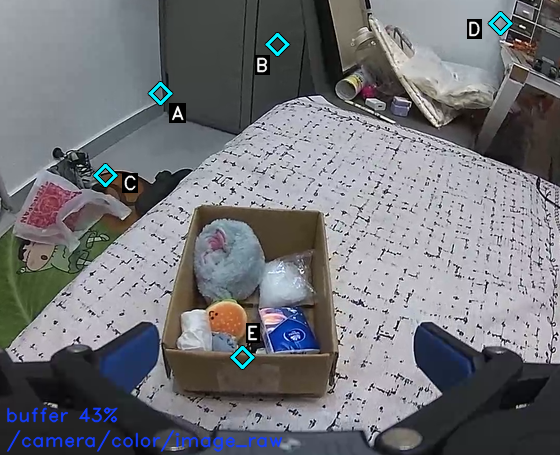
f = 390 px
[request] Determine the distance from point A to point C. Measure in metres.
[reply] approx. 0.6 m
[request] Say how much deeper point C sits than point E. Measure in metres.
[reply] approx. 1.1 m
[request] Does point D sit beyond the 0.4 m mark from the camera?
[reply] yes
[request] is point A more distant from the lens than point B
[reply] yes
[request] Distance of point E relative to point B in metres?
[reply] approx. 1.3 m
